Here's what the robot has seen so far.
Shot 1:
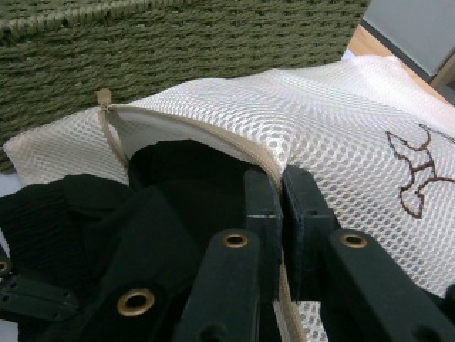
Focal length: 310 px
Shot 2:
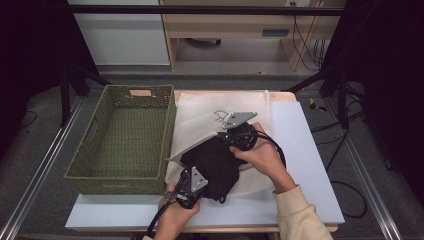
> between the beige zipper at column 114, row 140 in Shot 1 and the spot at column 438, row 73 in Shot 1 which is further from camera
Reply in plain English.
Of the beige zipper at column 114, row 140 in Shot 1 and the spot at column 438, row 73 in Shot 1, the more remote from the camera is the spot at column 438, row 73 in Shot 1.
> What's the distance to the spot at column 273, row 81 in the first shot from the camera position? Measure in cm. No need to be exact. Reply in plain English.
The range from the camera to the spot at column 273, row 81 in the first shot is 29 centimeters.
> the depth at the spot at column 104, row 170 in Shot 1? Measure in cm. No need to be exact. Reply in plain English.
Seen from the camera, the spot at column 104, row 170 in Shot 1 lies at a depth of 24 centimeters.
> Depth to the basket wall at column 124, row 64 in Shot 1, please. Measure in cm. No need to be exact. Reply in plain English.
In camera coordinates, the basket wall at column 124, row 64 in Shot 1 has a depth of 23 centimeters.
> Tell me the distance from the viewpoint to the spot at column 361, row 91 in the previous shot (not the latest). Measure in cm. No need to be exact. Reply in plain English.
The camera is separated from the spot at column 361, row 91 in the previous shot (not the latest) by 33 centimeters.
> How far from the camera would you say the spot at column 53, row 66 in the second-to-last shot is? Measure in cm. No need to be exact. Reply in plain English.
The spot at column 53, row 66 in the second-to-last shot lies at roughly 21 centimeters from the camera.
